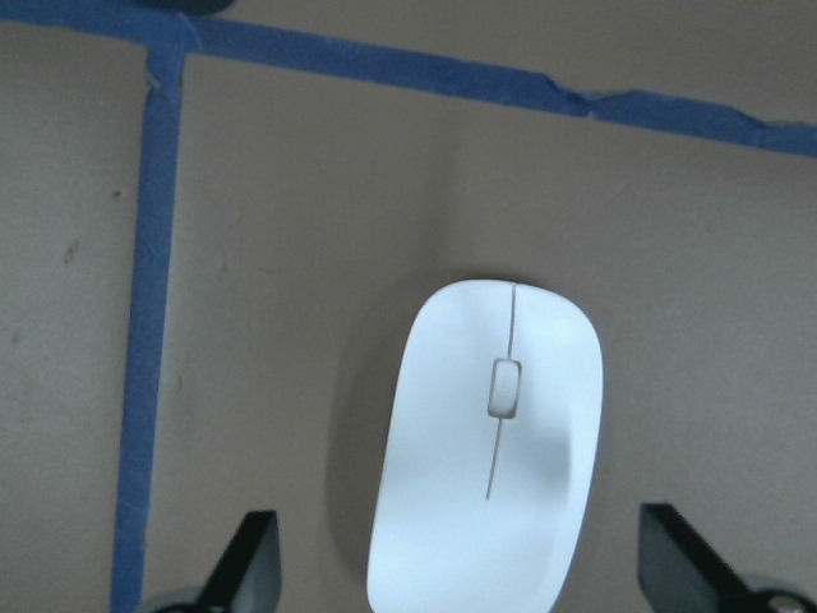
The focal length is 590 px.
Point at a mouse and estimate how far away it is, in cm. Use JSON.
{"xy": [492, 441], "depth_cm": 16.2}
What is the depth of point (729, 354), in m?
0.182
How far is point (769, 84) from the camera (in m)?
0.167
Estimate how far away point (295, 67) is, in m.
0.162
